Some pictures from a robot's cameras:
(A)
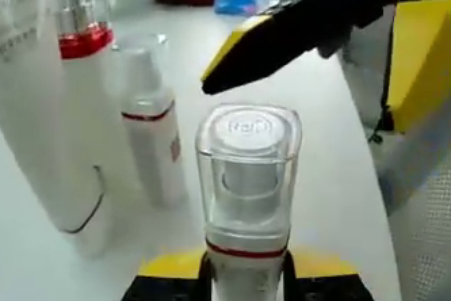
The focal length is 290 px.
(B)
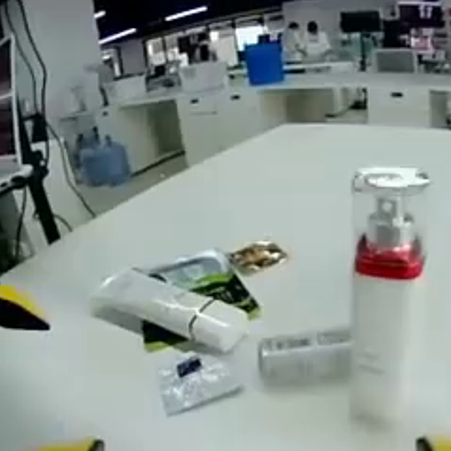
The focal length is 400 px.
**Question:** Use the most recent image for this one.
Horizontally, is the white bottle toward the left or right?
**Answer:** Right.

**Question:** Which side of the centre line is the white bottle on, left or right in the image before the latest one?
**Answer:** Left.

